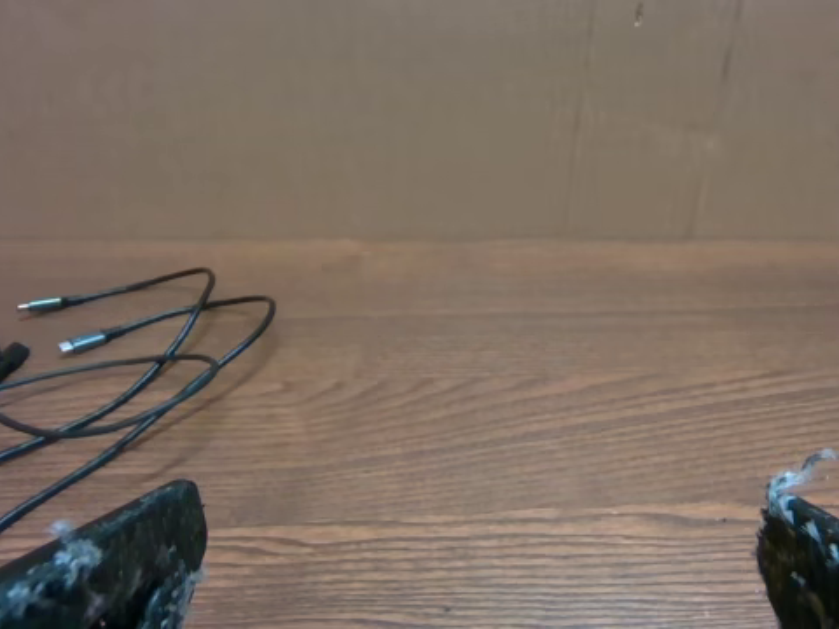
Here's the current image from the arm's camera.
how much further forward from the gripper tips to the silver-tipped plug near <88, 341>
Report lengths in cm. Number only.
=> 29.6
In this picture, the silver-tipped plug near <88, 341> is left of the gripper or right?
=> left
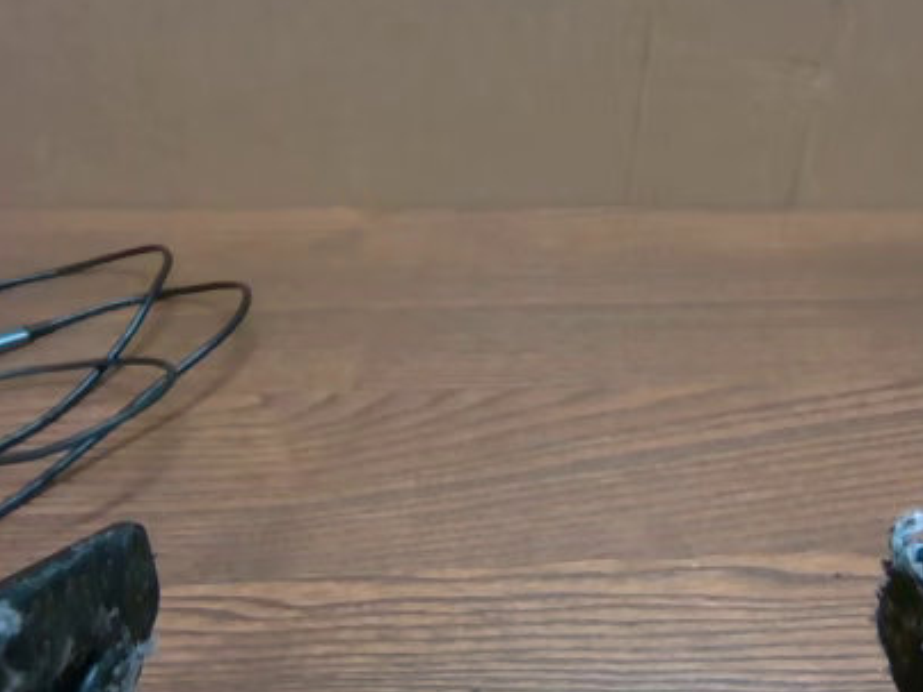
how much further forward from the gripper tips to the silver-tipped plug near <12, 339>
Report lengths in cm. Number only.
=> 29.9
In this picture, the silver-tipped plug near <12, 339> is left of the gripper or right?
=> left
